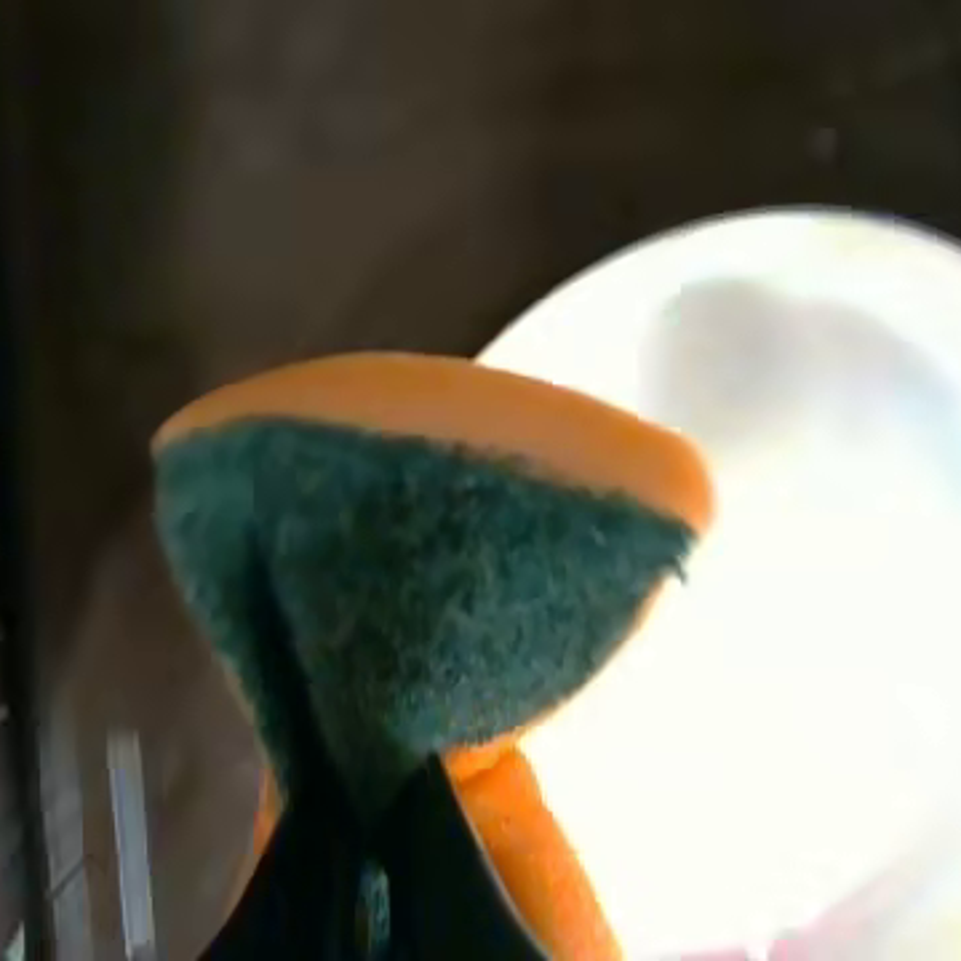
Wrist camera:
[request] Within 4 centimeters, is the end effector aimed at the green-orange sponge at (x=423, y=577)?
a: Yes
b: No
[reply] a: Yes
